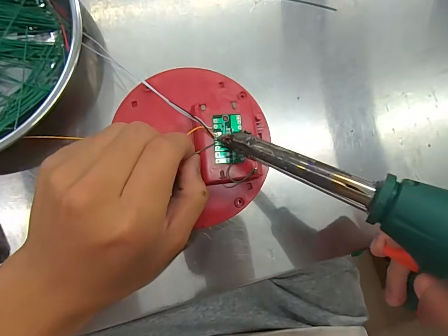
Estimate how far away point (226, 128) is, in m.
0.207
